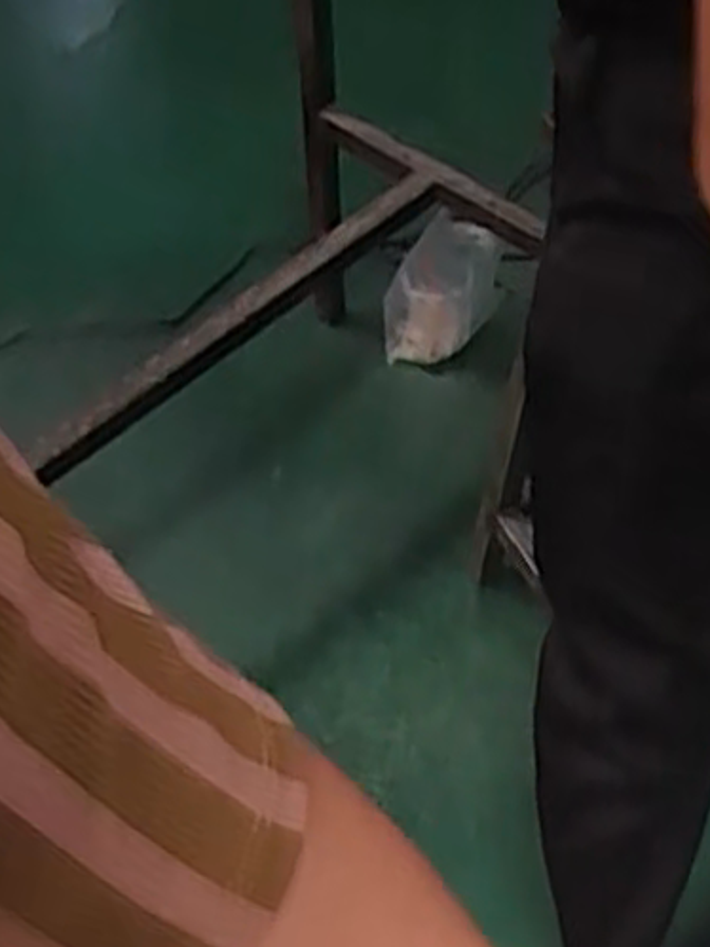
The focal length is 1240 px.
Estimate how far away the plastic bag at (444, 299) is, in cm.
161.7
